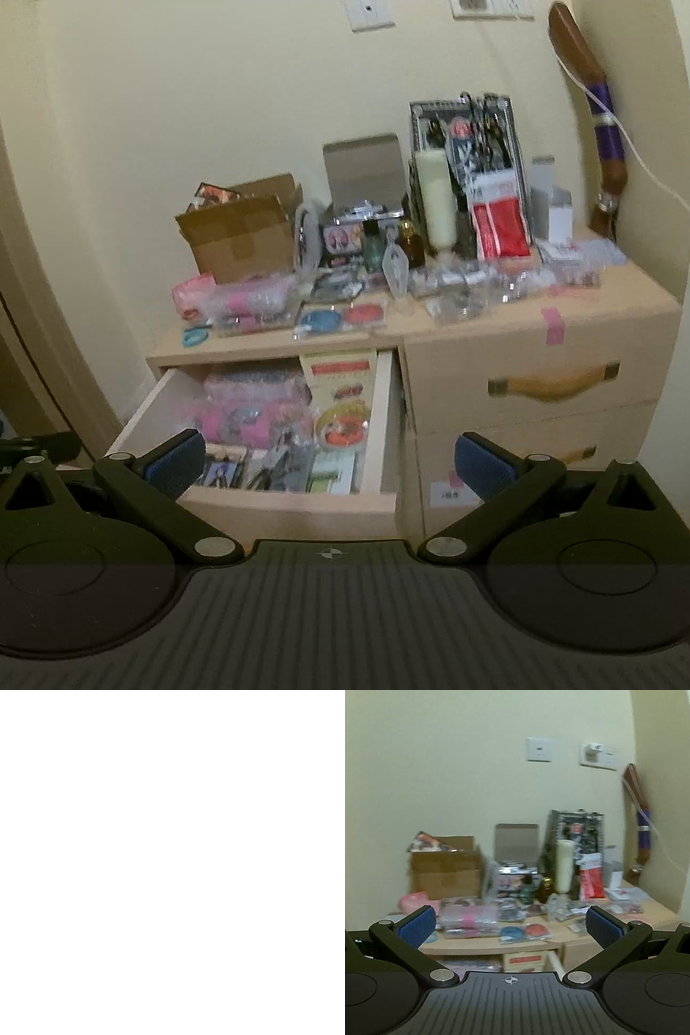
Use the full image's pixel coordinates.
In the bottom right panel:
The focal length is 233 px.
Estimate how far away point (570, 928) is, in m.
0.561
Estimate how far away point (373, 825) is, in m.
0.792
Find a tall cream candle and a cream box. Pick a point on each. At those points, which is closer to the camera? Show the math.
Tall cream candle: pixel (564, 869), depth ~ 69.4 cm
Cream box: pixel (524, 959), depth ~ 51.2 cm
Compare the depths: 51.2 < 69.4
Answer: cream box
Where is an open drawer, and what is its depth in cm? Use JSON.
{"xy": [553, 961], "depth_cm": 48.6}
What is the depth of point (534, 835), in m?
0.828
